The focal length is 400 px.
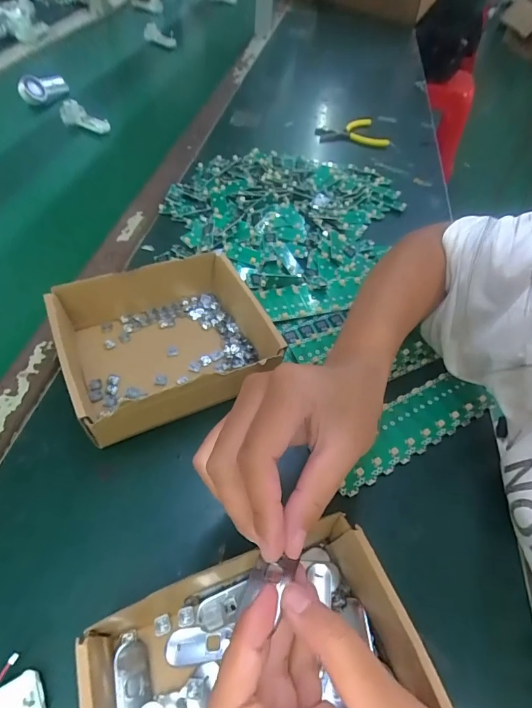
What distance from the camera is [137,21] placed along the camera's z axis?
104.4 cm

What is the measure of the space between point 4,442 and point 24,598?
4.56 inches

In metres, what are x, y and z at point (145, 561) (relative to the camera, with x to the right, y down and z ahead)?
(-0.084, 0.145, 0.276)

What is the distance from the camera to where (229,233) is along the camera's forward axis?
0.477 metres

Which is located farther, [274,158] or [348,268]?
[274,158]

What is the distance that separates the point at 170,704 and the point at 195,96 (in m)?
1.220

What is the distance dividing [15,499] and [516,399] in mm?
389

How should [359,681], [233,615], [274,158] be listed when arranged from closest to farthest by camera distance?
[359,681], [233,615], [274,158]

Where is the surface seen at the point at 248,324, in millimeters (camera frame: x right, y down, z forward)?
(-17, -29, 378)

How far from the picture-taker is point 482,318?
331 mm

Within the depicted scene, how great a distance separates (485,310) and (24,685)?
399 millimetres

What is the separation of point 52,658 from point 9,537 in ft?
0.274

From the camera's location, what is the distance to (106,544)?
27.8cm

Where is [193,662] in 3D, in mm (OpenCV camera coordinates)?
(-43, 184, 236)

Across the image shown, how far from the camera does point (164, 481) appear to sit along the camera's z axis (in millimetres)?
311

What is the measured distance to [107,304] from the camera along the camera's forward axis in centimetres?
38.0

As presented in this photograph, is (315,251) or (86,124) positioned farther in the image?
(86,124)

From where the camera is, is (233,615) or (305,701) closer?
(305,701)

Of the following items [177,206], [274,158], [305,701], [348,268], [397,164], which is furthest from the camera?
[397,164]

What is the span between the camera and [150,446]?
1.053 ft

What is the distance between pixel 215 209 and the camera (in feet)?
1.665

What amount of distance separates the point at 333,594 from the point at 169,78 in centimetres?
117.3

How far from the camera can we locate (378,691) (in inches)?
5.89
